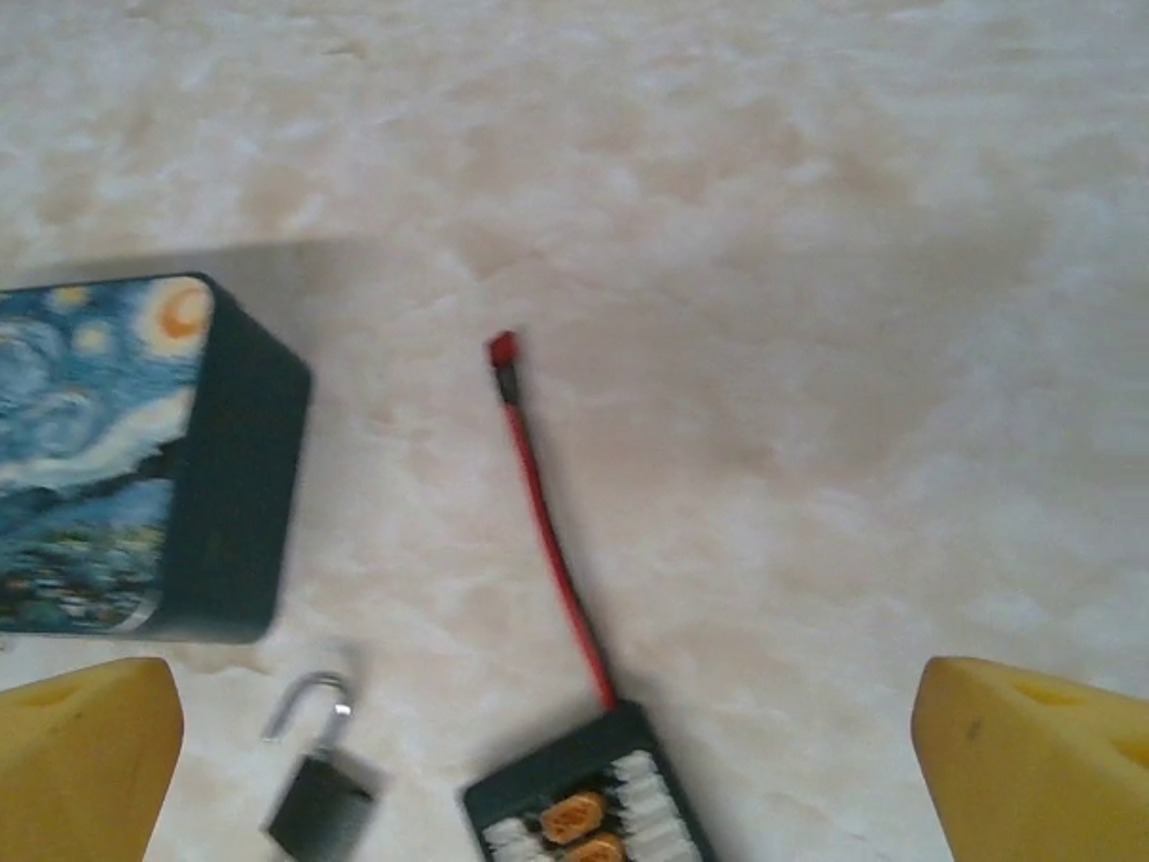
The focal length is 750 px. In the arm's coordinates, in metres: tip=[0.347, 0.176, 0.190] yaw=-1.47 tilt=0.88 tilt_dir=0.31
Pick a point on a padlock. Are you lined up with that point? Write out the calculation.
Padlock: at (325, 787)
Spot straight below the gripper: (669, 716)
Gap right in the image: about -0.121 m
Gap up in the image: about -0.023 m
Image right, in the arm's axes = (cos(yaw), sin(yaw)) = (cos(-1.47), sin(-1.47)) = (0.101, -0.995)
Image up, in the arm's axes = (-sin(yaw), cos(yaw)) = (0.995, 0.101)
Move = gap right * image right + gap up * image up = -0.121 * (0.101, -0.995) + (-0.023) * (0.995, 0.101) = (-0.035, 0.118) m
Target = tip + move = (0.347, 0.176) + (-0.035, 0.118) = (0.312, 0.294) m
Length of the move = sqrt((-0.035)^2 + 0.118^2) = 0.123 m
Lined up (within 0.02 m)? 0.123 >= 0.02, so no
